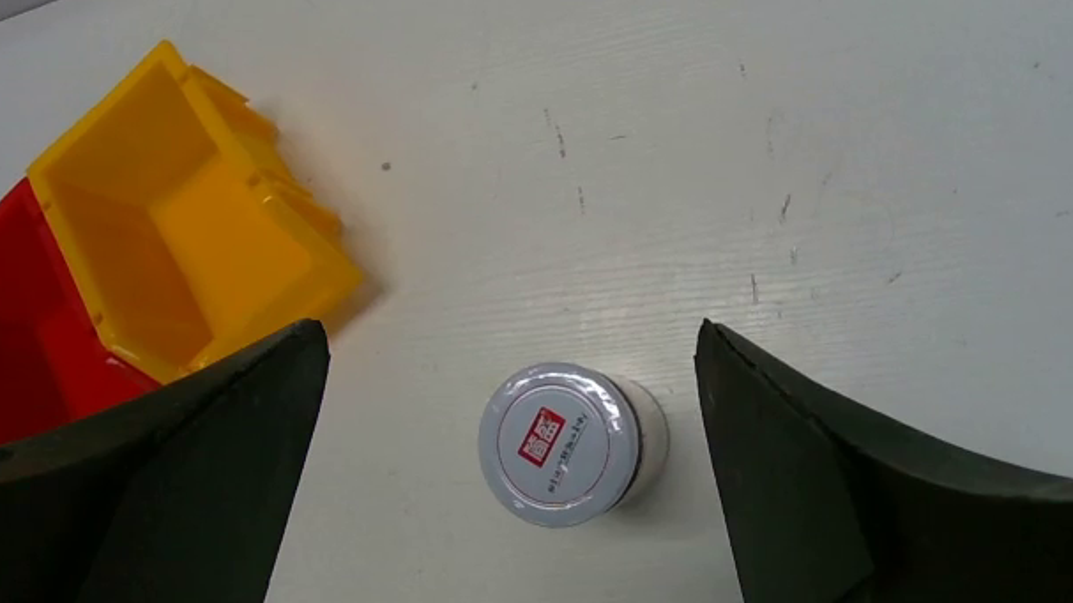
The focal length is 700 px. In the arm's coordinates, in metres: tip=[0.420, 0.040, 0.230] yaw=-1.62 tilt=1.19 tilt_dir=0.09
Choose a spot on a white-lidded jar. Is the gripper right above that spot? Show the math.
White-lidded jar: at (571, 435)
Spot straight below the gripper: (661, 403)
Gap right in the image ≈ -0.021 m
Gap up in the image ≈ -0.017 m
Image right, in the arm's axes = (cos(yaw), sin(yaw)) = (cos(-1.62), sin(-1.62)) = (-0.049, -0.999)
Image up, in the arm's axes = (-sin(yaw), cos(yaw)) = (0.999, -0.049)
Move = gap right · image right + gap up · image up = -0.021 · (-0.049, -0.999) + (-0.017) · (0.999, -0.049) = (-0.016, 0.022) m
New position = tip + move = (0.420, 0.040) + (-0.016, 0.022) = (0.404, 0.062) m
Distance to move = √((-0.016)² + 0.022²) = 0.027 m
Lined up (within 0.02 m)? 0.027 ≥ 0.02, so no
